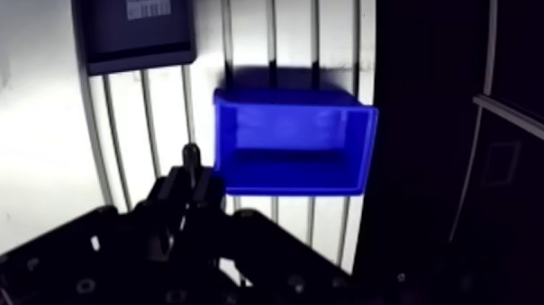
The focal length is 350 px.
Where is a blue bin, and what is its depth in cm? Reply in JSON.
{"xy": [296, 134], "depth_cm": 42.0}
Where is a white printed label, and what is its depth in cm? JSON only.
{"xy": [149, 4], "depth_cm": 34.8}
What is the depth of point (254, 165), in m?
0.411
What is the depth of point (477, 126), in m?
1.446
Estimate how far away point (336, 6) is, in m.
0.365
